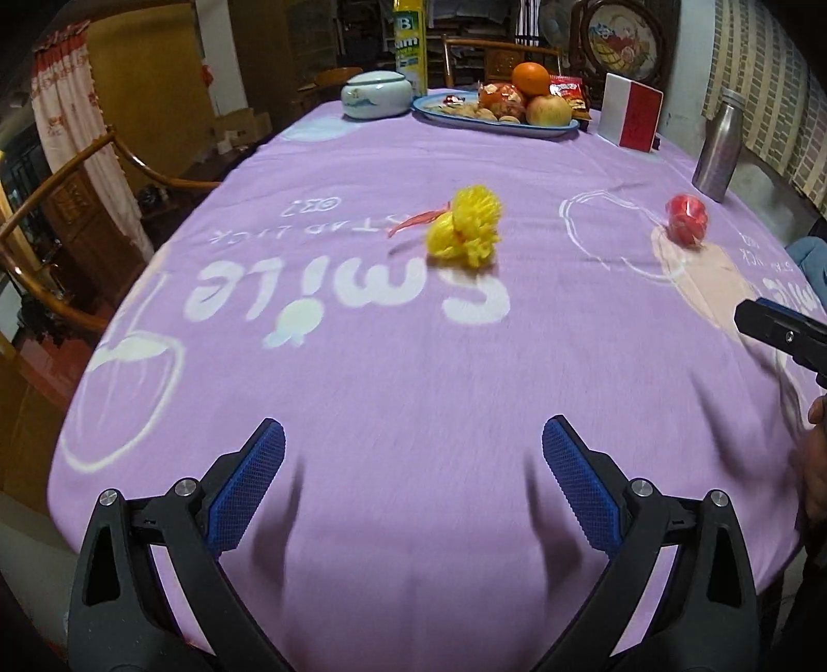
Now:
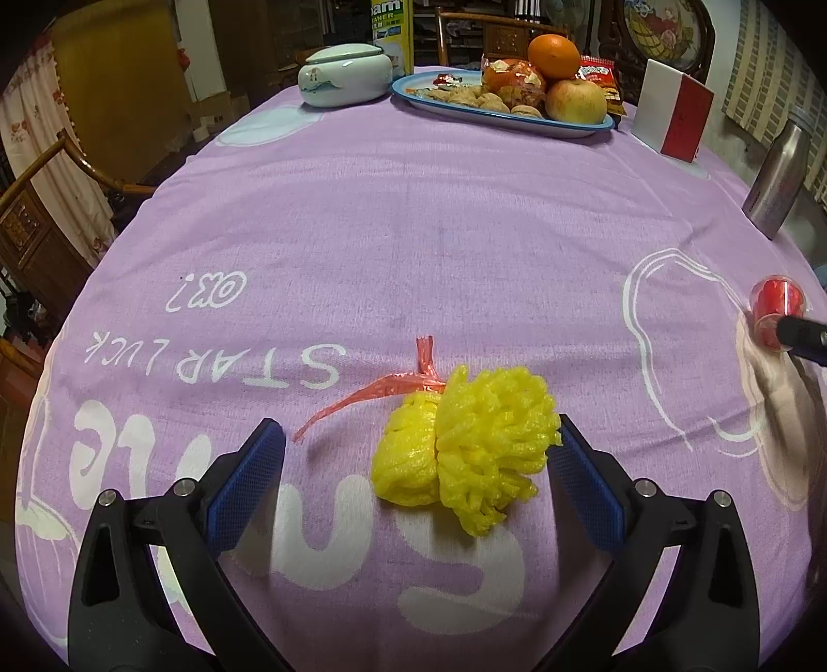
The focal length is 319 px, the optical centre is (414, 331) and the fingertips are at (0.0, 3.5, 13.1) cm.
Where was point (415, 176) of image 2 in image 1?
[437, 157]
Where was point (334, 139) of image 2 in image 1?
[377, 138]
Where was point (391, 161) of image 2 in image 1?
[420, 150]
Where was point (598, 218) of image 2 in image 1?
[551, 176]
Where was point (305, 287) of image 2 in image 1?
[380, 199]
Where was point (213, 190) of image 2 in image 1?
[298, 163]
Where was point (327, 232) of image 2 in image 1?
[387, 180]
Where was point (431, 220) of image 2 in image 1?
[449, 176]
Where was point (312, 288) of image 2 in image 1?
[385, 200]
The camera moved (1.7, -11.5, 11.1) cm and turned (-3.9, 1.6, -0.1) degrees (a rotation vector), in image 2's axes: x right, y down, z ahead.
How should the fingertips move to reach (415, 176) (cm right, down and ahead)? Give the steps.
Same point in image 1: (437, 157)
Lens distortion: too large to triangulate
Depth by eye: about 21.1 cm
Right of the camera: about 0.1 cm
Down from the camera: about -11.2 cm
From the fingertips = (right, down, depth) - fingertips = (0.1, -11.2, 21.1) - (0.0, 3.5, 13.1) = (0.1, -14.7, 8.0) cm
Between the fingers? no
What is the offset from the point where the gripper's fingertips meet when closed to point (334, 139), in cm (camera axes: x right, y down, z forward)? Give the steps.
Same point in image 1: (377, 138)
Lens distortion: too large to triangulate
Depth by eye: about 26.3 cm
Right of the camera: about -7.8 cm
Down from the camera: about -18.6 cm
From the fingertips = (right, down, depth) - fingertips = (-7.8, -18.6, 26.3) - (0.0, 3.5, 13.1) = (-7.8, -22.1, 13.2) cm
Between the fingers? no
